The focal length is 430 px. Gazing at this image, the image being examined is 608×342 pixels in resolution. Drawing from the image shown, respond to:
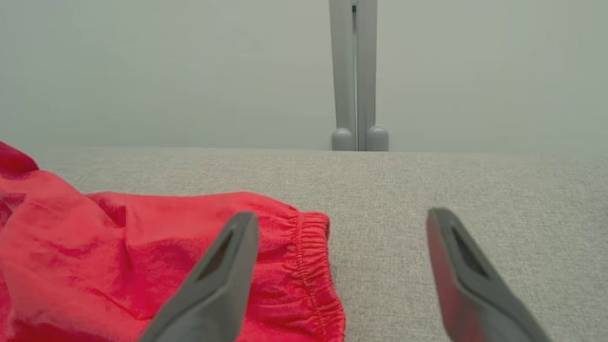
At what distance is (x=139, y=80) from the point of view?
76.9 centimetres

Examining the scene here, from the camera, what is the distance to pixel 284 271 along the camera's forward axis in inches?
8.78

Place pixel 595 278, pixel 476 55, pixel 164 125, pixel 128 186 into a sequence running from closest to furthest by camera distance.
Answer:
pixel 595 278, pixel 128 186, pixel 476 55, pixel 164 125

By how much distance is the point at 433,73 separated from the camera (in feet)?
2.269

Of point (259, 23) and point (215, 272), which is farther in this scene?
point (259, 23)

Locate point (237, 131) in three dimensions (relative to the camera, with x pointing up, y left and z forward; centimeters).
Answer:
(7.2, 11.8, 79.4)

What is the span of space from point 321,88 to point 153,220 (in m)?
0.508

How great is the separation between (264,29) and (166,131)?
27.4cm

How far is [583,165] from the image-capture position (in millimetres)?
378

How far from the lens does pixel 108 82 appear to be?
2.548 ft

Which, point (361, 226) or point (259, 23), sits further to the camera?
point (259, 23)

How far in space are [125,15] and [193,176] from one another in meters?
0.434

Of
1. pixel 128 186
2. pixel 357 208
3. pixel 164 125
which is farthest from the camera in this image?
pixel 164 125

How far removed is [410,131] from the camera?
750 millimetres

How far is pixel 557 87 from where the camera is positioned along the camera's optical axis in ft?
2.196

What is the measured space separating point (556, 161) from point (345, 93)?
400 mm

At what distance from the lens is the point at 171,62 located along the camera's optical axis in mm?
743

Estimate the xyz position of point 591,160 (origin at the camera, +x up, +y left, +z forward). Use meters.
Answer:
(0.010, -0.273, 0.387)

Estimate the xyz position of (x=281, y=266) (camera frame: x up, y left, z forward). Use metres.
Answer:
(-0.050, 0.011, 0.225)

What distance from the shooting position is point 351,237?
1.013 feet

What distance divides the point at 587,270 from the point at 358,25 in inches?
20.24

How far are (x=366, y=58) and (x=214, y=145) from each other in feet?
1.059

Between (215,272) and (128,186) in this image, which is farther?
(128,186)
